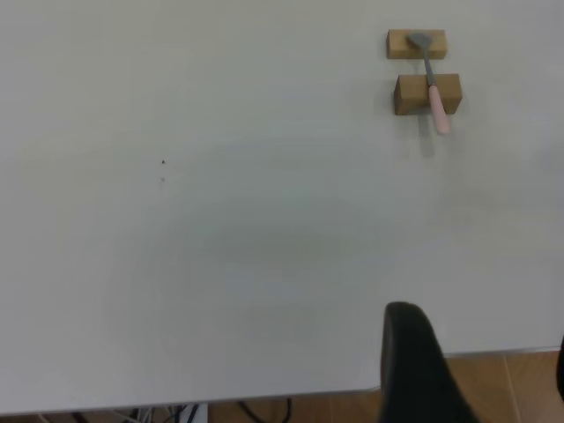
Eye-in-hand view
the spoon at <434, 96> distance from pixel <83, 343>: 15.6 in.
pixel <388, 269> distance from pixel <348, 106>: 7.3 in.
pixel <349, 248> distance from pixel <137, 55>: 12.8 in.
